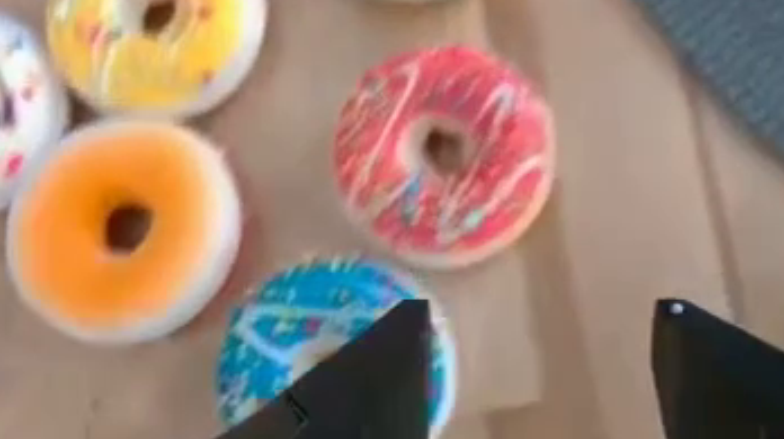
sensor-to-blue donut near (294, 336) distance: 147 millimeters
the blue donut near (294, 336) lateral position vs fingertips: 49 millimeters left
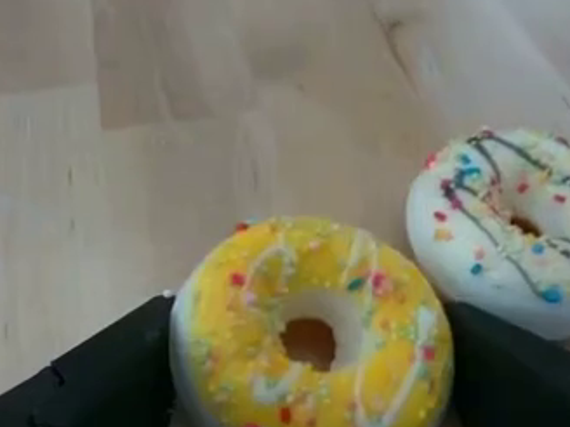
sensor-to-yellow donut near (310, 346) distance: 101 millimeters
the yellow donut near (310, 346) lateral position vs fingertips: 2 millimeters left
